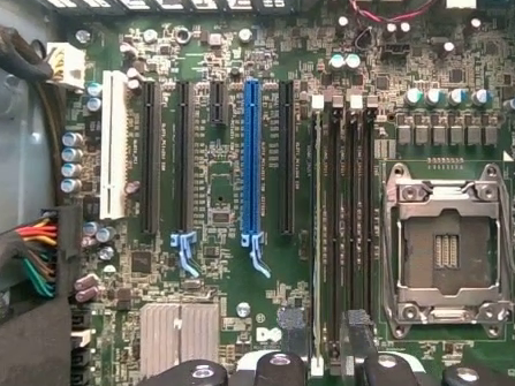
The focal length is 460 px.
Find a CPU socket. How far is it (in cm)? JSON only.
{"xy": [444, 241], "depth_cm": 27.1}
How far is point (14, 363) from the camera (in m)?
0.199
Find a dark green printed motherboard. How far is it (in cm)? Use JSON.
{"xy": [274, 135], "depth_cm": 27.6}
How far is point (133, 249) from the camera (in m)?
0.273
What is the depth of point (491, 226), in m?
0.271
